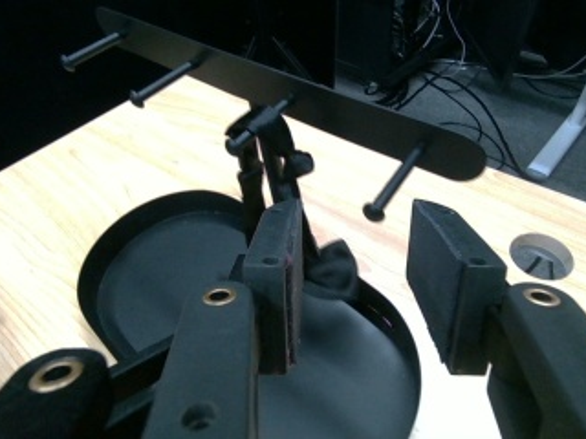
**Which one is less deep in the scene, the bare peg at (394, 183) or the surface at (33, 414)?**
the surface at (33, 414)

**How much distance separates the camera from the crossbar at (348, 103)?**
about 165 mm

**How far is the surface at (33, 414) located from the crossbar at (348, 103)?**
about 146 mm

